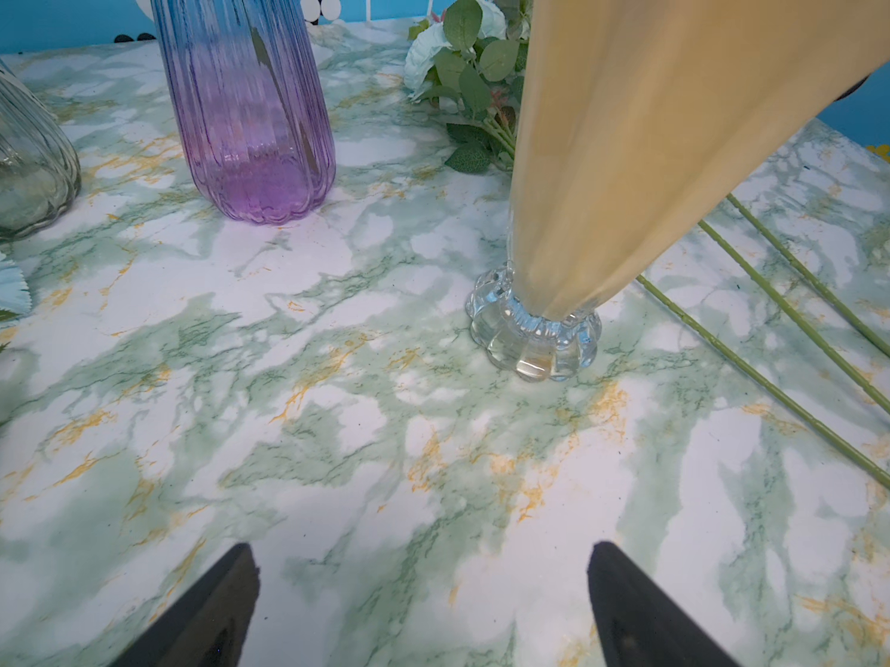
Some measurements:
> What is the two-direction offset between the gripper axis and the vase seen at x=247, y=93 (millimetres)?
Left 106 millimetres / up 102 millimetres
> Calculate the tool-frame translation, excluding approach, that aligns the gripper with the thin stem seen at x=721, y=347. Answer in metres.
Right 0.215 metres / down 0.046 metres
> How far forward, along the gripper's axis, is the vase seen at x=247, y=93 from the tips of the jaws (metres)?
0.226 metres
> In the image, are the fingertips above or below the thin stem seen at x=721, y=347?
Below
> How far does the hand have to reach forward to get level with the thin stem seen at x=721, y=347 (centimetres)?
18.7 centimetres
